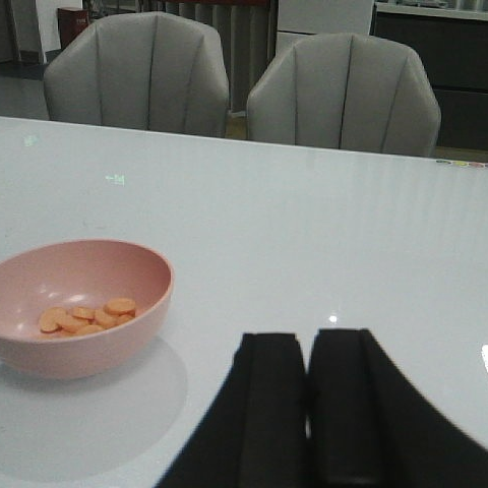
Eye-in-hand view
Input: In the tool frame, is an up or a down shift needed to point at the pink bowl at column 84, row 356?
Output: down
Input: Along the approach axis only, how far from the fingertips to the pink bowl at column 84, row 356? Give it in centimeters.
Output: 16.5 centimeters
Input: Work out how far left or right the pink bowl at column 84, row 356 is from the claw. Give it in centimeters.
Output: 13.4 centimeters to the left
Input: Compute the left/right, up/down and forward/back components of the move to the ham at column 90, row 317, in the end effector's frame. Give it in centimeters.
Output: 16.4 centimeters to the left / 12.9 centimeters down / 24.5 centimeters forward
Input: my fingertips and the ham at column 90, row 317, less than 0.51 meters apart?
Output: yes
